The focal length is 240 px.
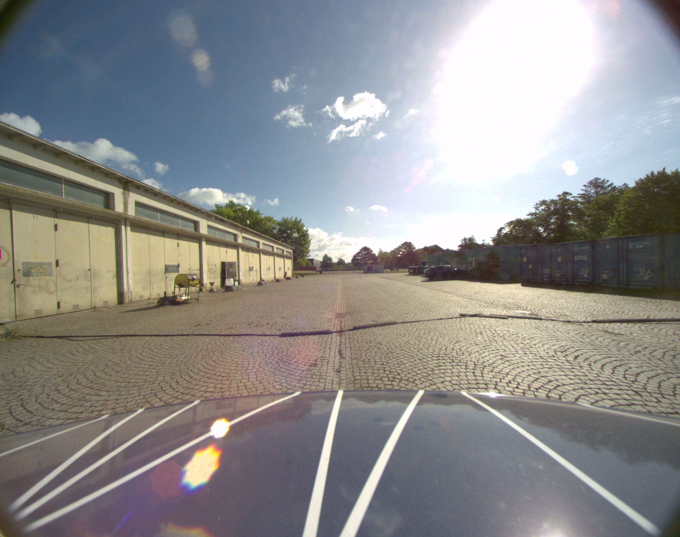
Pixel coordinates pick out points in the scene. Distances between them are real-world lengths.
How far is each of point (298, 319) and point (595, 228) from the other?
79020 mm

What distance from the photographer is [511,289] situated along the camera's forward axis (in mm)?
14398

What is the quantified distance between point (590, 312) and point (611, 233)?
39.6m

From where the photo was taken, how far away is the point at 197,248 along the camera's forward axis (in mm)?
16128

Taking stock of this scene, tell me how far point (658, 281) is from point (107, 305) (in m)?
23.3

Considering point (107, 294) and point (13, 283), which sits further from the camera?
point (107, 294)

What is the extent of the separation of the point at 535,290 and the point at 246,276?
23166mm

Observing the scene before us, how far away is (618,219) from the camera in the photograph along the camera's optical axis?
3145cm

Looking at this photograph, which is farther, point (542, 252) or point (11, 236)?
point (542, 252)

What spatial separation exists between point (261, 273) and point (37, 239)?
20.8 meters

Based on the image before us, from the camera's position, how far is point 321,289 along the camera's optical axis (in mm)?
19094

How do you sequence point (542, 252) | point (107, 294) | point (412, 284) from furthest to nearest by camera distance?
point (412, 284) → point (542, 252) → point (107, 294)

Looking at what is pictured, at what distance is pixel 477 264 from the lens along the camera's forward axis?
21.7 meters

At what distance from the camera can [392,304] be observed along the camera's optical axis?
1064cm

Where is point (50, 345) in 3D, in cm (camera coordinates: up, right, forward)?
(-165, -646, 530)

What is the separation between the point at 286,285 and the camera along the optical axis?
74.8 ft

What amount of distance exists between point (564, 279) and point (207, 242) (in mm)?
23481

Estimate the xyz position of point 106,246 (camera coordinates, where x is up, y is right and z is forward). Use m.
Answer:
(1.02, -9.74, 9.88)

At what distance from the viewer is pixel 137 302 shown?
11312 mm

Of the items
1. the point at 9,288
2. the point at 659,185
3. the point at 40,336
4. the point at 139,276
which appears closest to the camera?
the point at 40,336

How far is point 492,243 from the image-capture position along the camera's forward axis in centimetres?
4926

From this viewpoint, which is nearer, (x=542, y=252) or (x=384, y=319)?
(x=384, y=319)

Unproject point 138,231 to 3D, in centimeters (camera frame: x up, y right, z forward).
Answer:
(189, -974, 1144)
